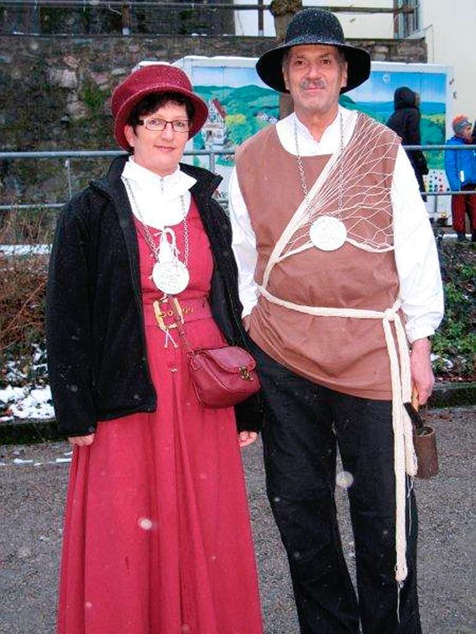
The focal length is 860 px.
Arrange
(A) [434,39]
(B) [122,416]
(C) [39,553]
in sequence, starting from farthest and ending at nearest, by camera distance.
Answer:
1. (A) [434,39]
2. (C) [39,553]
3. (B) [122,416]

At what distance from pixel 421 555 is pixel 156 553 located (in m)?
1.74

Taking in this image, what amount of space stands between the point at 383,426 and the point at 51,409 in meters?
3.78

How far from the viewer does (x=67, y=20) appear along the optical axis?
15.2m

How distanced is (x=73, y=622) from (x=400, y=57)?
13596mm

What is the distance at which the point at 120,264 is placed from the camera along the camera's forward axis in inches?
105

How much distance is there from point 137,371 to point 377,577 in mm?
1032

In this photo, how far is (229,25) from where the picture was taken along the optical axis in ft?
52.2

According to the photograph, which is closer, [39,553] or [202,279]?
[202,279]

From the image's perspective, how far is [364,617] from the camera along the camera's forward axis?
2859 millimetres

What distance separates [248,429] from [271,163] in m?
0.90

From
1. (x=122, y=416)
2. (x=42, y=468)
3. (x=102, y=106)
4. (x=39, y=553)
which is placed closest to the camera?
(x=122, y=416)

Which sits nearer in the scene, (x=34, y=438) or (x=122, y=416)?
(x=122, y=416)

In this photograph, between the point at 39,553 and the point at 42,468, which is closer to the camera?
the point at 39,553

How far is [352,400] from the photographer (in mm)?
2727

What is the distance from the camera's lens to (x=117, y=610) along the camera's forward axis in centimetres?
261

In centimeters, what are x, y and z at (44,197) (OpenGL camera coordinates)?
(-269, 166, -1197)

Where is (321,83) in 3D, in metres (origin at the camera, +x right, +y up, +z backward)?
(0.27, 0.75, -2.77)

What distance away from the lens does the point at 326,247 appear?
2.68 meters

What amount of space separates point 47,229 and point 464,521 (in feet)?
13.5

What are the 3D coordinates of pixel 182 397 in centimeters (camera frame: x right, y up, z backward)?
(-18, -25, -273)

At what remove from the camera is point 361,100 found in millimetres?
13000

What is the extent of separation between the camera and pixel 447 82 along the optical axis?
1353 cm
